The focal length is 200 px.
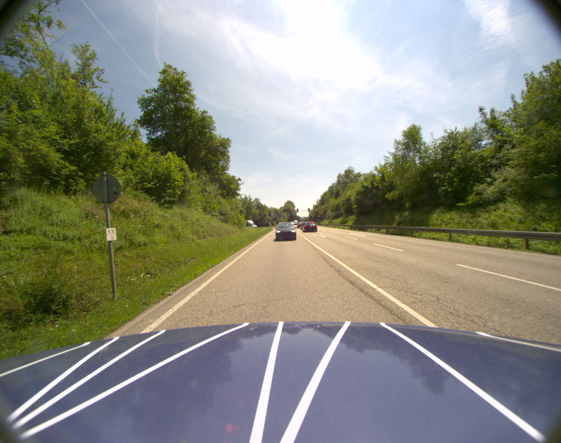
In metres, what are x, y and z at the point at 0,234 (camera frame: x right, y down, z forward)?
(-5.94, 0.23, 4.15)

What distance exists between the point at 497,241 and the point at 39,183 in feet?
61.5

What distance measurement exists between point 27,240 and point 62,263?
2.88 ft

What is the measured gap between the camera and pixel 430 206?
1953 cm

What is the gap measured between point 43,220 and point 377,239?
55.7ft

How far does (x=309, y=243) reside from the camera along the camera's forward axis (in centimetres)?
1454

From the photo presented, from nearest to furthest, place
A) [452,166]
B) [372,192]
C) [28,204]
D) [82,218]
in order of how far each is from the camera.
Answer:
[28,204], [82,218], [452,166], [372,192]

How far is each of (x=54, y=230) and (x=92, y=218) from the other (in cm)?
124

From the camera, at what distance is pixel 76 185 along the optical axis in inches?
269

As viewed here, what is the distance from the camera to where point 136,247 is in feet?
21.2

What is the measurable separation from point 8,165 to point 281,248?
10553 mm

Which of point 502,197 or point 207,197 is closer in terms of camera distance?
point 502,197

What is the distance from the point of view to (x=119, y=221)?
283 inches

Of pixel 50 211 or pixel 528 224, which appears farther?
pixel 528 224

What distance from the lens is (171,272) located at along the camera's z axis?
6.51 metres

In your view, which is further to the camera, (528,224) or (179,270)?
(528,224)

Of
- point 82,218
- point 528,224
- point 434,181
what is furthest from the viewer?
point 434,181

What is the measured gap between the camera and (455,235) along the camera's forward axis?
13241 mm

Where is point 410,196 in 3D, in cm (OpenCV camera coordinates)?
(1429, -295, 2181)

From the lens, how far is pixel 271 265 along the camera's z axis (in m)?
7.55

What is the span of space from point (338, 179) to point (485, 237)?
72.1 meters

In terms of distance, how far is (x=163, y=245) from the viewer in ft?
25.8

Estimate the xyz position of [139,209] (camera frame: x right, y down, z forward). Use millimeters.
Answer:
(-6043, -625, 8396)
